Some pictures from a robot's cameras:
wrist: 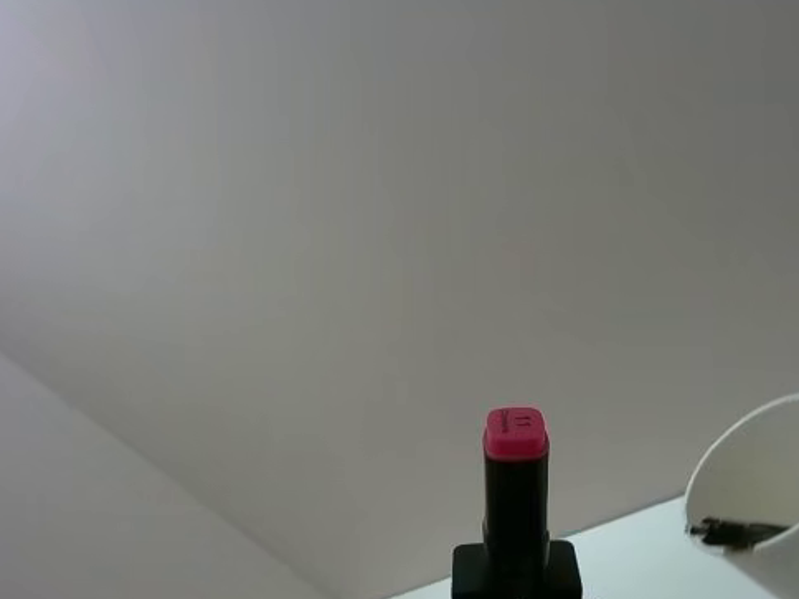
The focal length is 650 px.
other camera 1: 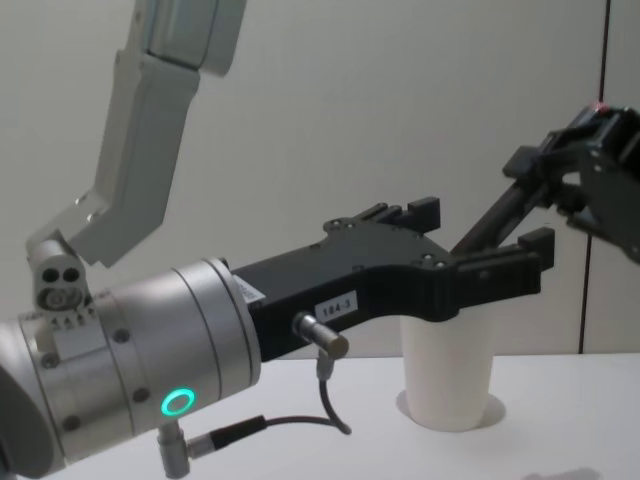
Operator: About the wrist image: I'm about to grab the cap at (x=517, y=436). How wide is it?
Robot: 14 millimetres.
